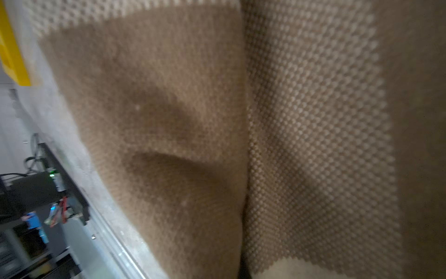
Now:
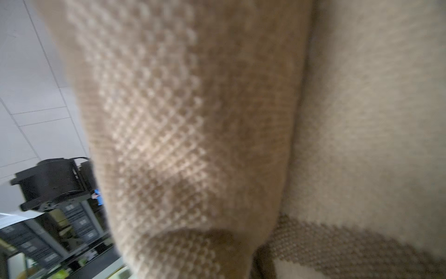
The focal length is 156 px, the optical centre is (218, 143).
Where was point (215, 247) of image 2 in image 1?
moved
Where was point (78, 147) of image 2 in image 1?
[3, 159]
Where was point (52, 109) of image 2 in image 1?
out of view
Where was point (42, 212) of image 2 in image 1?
out of view
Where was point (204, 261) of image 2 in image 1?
moved
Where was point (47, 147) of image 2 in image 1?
out of view
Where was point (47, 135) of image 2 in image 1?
out of view
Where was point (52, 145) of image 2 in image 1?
out of view
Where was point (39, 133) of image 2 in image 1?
out of view
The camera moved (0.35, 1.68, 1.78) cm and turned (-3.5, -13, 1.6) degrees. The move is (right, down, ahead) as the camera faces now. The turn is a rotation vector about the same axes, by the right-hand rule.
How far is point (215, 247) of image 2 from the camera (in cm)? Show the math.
Match in image 1: it moved, so can't triangulate
Estimated depth ≈ 5.9 cm
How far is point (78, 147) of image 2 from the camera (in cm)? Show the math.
Match in image 1: (3, 159)
Lens distortion: small
With the camera's turn undone = (3, 159) rotated by (3.5, 13, -1.6) degrees = (83, 151)
Disparity in x = 83 − 78 = 5 px, too small to triangulate
Estimated depth ≈ 64.4 cm
